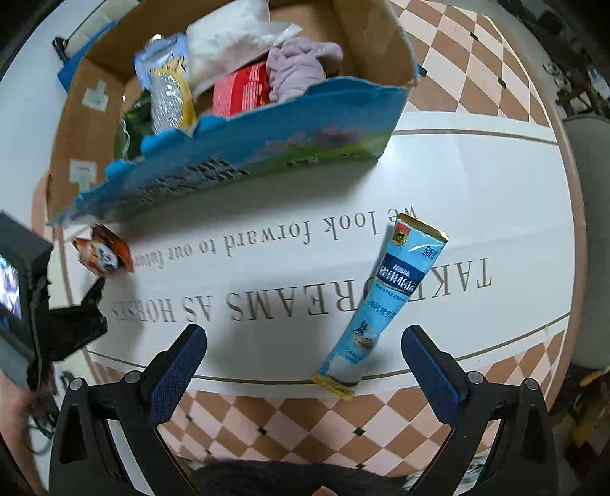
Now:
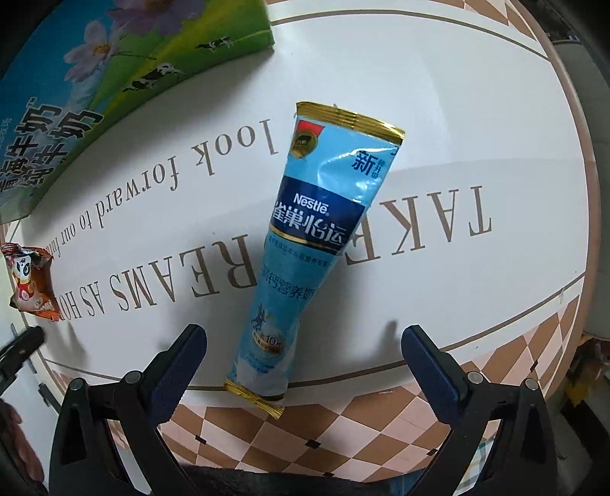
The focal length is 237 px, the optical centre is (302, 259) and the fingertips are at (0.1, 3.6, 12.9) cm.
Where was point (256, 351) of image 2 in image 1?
[355, 348]
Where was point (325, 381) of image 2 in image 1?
[383, 376]
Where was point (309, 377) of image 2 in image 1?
[374, 372]
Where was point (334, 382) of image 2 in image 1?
[388, 376]
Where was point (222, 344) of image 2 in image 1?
[320, 348]
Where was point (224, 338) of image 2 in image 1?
[324, 343]
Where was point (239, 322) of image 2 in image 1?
[339, 333]
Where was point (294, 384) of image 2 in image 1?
[365, 377]
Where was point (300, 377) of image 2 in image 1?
[370, 372]
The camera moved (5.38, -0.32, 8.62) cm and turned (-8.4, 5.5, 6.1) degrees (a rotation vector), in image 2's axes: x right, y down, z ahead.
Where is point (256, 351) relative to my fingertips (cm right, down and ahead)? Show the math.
Match in image 1: (355, 348)
Lens distortion: too large to triangulate
Depth by eye ≈ 11.6 cm
Right of the camera ≈ -2.4 cm
Down from the camera ≈ 4.8 cm
From the fingertips = (right, down, depth) - fingertips = (-2.4, 4.8, 11.6) - (0.1, 3.6, 12.9) = (-2.5, 1.2, -1.3) cm
Would the fingertips close on that exact spot? maybe
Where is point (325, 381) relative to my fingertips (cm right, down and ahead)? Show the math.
Match in image 1: (383, 376)
Lens distortion: too large to triangulate
Depth by eye ≈ 14.1 cm
Right of the camera ≈ 1.5 cm
Down from the camera ≈ 8.1 cm
From the fingertips = (right, down, depth) - fingertips = (1.5, 8.1, 14.1) - (0.1, 3.6, 12.9) = (1.4, 4.5, 1.2) cm
Would the fingertips close on that exact spot? no
